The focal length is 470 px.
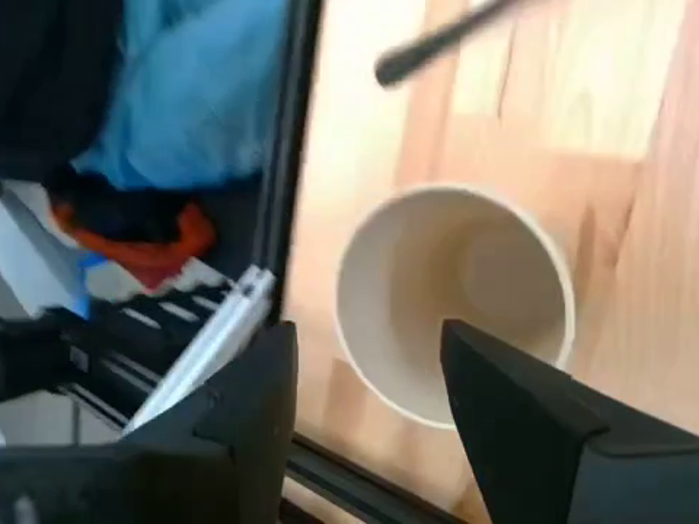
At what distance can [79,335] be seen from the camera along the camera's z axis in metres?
0.347

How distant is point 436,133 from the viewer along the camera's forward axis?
24.0 cm

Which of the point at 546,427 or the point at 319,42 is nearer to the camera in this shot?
the point at 546,427

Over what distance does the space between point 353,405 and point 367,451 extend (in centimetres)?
2.3

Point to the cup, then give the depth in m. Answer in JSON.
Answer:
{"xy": [457, 303], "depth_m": 0.228}

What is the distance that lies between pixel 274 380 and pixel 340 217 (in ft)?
0.554

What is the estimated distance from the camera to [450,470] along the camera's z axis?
211 millimetres

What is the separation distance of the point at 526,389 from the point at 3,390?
409mm

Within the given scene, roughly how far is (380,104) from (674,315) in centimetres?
15.7

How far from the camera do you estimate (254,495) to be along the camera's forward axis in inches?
2.57

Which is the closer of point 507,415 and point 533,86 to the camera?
point 507,415

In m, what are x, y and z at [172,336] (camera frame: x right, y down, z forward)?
(-0.130, 0.055, 0.341)

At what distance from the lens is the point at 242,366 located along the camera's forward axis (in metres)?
0.078

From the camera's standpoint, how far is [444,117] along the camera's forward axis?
9.34 inches

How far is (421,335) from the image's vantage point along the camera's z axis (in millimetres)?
217

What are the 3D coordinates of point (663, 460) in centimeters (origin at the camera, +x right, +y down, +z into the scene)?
(3.1, 2.0, 4.7)

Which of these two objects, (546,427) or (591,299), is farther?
(591,299)

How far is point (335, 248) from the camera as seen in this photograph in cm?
24.0
